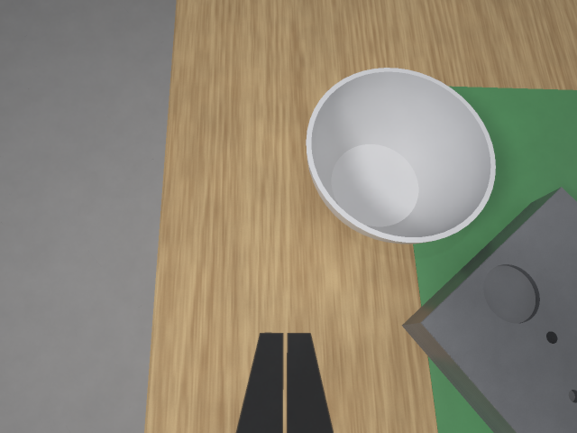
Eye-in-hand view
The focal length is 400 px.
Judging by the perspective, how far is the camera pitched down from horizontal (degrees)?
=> 71 degrees
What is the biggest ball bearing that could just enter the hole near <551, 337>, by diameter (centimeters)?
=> 0.8 centimetres
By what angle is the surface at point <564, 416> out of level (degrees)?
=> 0 degrees
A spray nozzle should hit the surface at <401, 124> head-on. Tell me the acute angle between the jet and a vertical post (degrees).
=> 63 degrees
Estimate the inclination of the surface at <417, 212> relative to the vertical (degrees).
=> 31 degrees
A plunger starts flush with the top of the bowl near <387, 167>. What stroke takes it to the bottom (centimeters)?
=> 6.5 centimetres
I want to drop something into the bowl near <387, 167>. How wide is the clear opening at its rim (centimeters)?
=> 13.1 centimetres
